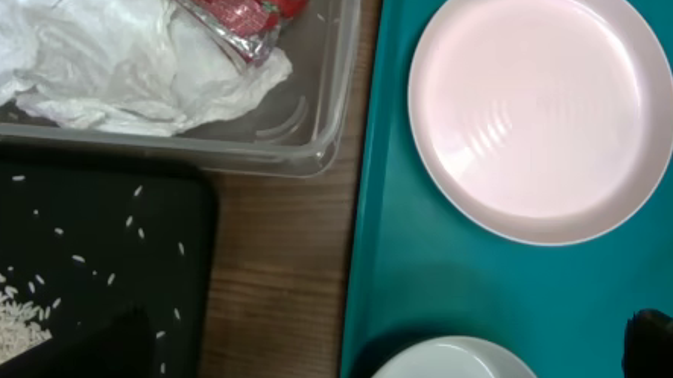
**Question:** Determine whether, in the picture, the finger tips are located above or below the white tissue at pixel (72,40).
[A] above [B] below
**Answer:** [B] below

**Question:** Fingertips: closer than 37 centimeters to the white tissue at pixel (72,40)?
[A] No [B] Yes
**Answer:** [B] Yes

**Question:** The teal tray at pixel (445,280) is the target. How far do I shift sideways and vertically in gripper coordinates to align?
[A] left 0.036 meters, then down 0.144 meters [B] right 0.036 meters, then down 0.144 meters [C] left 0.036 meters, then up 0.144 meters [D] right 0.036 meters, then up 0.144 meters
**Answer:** [B] right 0.036 meters, then down 0.144 meters

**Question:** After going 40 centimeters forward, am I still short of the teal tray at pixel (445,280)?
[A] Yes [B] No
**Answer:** [B] No

